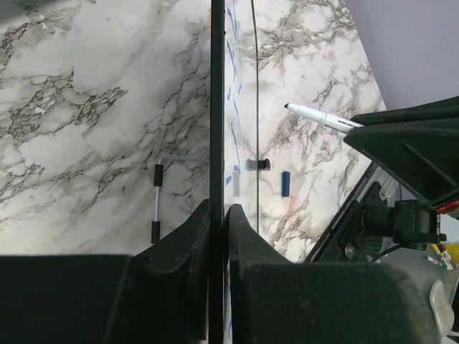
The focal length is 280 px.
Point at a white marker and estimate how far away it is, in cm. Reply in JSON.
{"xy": [328, 120], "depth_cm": 20.5}
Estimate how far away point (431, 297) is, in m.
0.768
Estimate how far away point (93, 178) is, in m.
0.303
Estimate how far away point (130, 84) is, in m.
0.331
